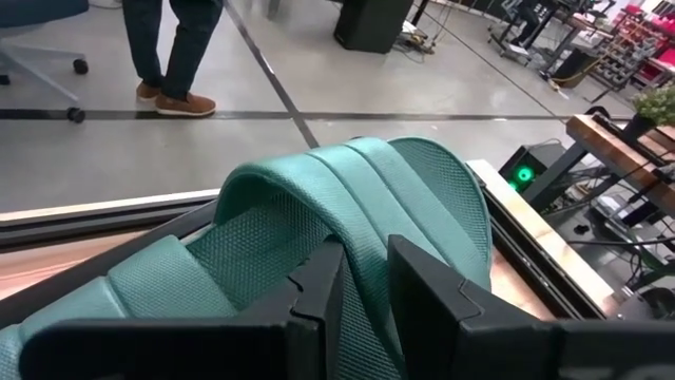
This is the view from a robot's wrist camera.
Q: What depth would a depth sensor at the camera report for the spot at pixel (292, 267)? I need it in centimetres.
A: 11 cm
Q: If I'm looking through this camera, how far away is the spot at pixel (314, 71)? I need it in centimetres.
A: 267 cm
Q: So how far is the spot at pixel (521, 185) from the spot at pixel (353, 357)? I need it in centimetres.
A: 202 cm
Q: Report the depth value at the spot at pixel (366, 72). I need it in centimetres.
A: 300 cm
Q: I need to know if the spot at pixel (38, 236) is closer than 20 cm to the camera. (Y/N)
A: N
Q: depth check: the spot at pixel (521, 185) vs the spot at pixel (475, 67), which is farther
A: the spot at pixel (475, 67)
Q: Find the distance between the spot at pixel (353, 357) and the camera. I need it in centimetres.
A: 10 cm
